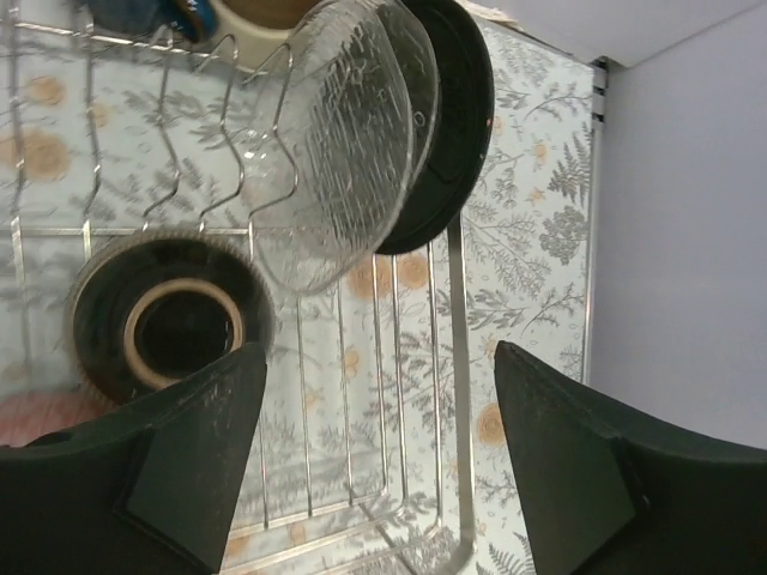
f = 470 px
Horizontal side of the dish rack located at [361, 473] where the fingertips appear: right
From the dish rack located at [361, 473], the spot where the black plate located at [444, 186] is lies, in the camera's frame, 48 mm to the right, 194 mm up and 125 mm back.
